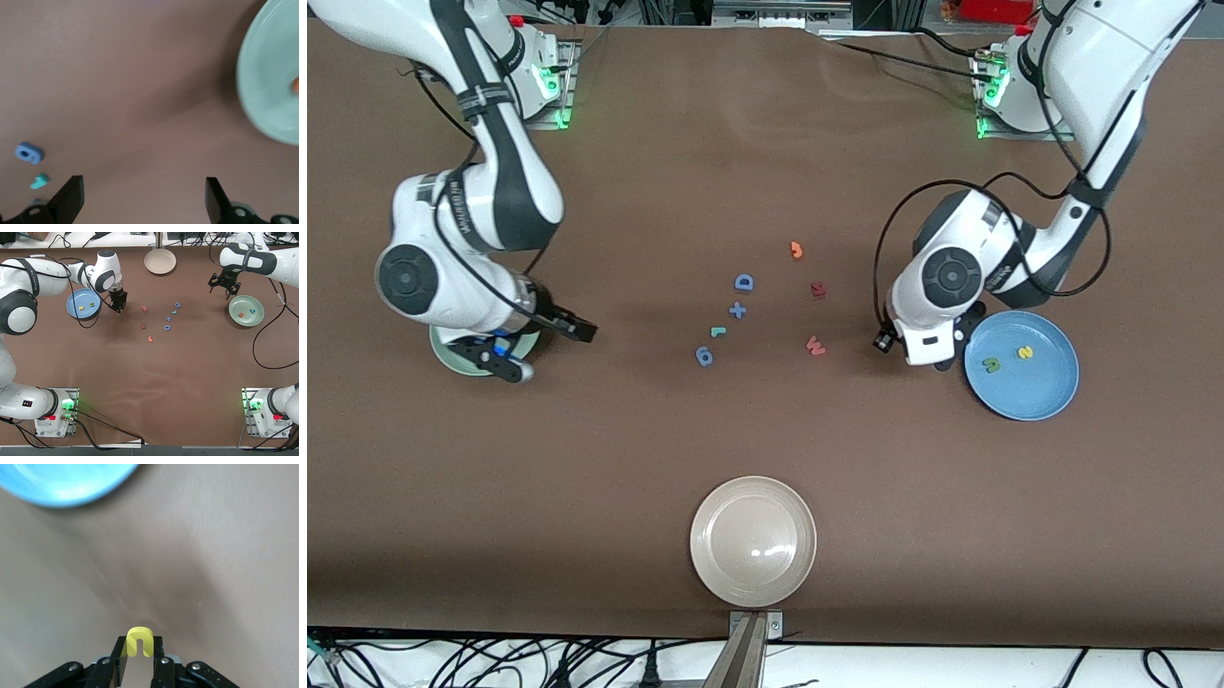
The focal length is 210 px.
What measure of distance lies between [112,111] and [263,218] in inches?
11.83

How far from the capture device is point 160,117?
0.895 ft

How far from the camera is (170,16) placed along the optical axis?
22.0 cm

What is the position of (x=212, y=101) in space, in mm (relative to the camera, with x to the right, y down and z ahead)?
(78, -14, 258)

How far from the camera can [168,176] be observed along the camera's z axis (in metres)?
0.32

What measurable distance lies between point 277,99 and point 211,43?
0.347 feet

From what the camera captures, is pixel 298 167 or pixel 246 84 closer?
pixel 246 84

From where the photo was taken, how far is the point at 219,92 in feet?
0.83

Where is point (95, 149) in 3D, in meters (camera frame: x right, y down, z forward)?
(-0.074, 0.052, 0.301)

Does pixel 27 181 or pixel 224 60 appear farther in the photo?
pixel 27 181

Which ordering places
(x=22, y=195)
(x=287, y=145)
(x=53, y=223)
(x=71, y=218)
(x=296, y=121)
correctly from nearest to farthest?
(x=53, y=223) → (x=71, y=218) → (x=296, y=121) → (x=287, y=145) → (x=22, y=195)

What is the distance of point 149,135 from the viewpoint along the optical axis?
0.29m

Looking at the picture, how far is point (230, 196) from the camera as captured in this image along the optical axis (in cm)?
32.5

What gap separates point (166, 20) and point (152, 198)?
259mm

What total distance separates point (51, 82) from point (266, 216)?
38.0 centimetres

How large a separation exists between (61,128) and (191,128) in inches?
6.78

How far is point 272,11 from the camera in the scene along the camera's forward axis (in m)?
0.20

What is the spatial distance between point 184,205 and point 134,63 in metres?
0.24

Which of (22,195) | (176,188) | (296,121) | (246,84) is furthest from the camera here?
(22,195)

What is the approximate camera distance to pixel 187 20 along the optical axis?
221 mm

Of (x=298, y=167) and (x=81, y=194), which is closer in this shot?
(x=81, y=194)

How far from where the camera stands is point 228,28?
221 millimetres

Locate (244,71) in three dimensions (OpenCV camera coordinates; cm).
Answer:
(10.3, -4.5, 22.4)
